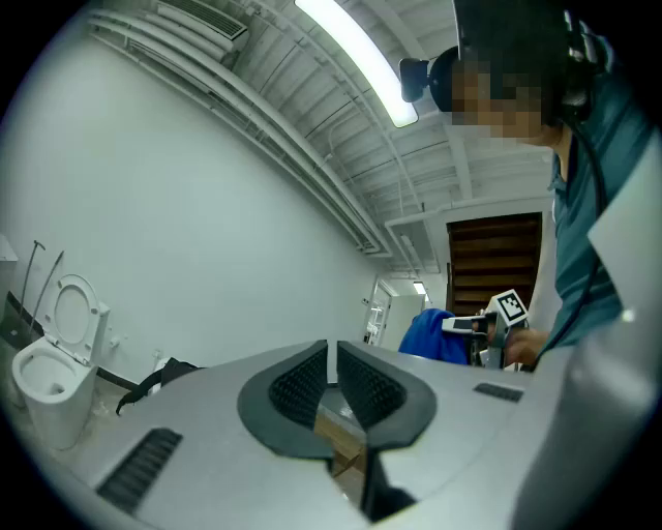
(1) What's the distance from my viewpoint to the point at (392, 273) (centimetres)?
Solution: Close to 354 centimeters.
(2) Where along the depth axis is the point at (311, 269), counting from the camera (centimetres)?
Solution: Looks like 184 centimeters.
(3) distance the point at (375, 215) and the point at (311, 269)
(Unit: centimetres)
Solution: It's about 126 centimeters.
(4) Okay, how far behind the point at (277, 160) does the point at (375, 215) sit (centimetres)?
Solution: By about 88 centimeters.
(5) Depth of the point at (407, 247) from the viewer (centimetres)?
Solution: 243 centimeters from the camera.
